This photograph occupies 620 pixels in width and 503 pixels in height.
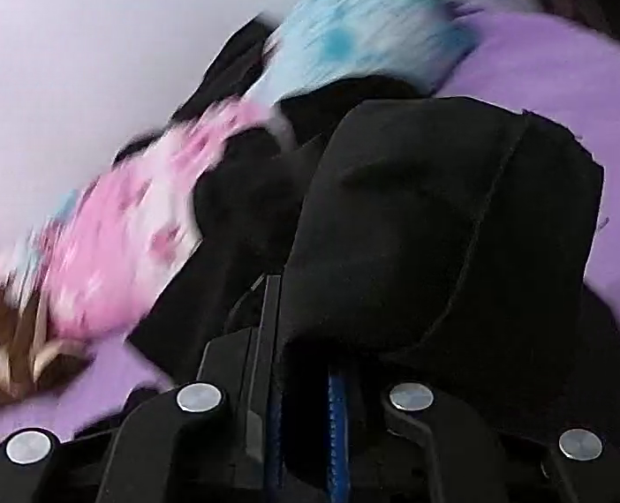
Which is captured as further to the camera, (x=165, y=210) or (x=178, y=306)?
(x=165, y=210)

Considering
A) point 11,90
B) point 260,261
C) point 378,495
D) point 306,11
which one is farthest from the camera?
point 11,90

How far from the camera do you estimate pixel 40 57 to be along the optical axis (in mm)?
1155

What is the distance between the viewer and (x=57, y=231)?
3.801ft

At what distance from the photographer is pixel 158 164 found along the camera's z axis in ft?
3.463

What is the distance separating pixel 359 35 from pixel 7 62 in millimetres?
941

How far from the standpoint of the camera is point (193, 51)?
116.1 centimetres

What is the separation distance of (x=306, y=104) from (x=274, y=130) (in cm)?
11.2

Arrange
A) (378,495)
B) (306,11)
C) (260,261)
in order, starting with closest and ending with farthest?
(378,495) → (260,261) → (306,11)

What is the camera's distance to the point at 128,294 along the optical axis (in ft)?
3.141

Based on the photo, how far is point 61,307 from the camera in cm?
102.0

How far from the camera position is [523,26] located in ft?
2.360

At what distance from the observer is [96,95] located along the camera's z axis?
121.4 cm

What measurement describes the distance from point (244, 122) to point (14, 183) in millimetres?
814

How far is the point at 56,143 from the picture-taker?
1276mm

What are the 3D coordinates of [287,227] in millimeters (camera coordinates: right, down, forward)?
(-28, -30, 677)

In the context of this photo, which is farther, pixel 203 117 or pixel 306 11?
pixel 203 117

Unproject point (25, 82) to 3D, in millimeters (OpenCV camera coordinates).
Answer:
(-721, -405, 1188)

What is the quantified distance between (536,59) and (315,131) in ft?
1.038

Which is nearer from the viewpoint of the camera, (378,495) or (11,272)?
(378,495)

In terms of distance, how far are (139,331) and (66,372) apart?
33.0 centimetres

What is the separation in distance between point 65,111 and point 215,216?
73.2 centimetres

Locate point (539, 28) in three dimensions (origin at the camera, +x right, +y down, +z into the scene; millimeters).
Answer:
(334, -310, 684)
